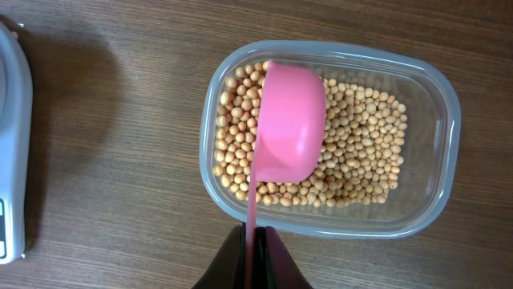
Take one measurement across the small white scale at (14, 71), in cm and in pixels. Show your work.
Real size: about 18.7 cm
Edge pixels: (16, 39), (16, 258)
Size in pixels = 258 - 39 = 219 px
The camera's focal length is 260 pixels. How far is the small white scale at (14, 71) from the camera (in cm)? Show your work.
Depth = focal length * real size / size in pixels = 260 * 18.7 / 219 = 22.2 cm
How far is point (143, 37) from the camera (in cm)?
22.9
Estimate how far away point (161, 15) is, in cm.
22.9
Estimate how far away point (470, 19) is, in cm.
23.1
